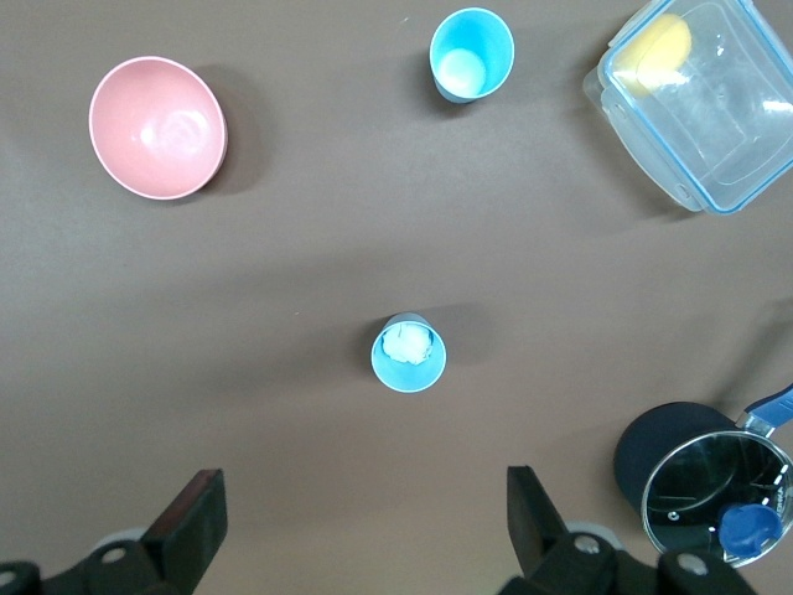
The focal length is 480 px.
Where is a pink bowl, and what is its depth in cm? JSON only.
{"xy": [155, 117], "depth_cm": 51.0}
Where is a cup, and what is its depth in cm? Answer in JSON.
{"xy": [409, 365], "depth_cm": 56.0}
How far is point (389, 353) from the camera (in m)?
0.561
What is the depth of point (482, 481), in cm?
61.6
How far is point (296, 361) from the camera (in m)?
0.582
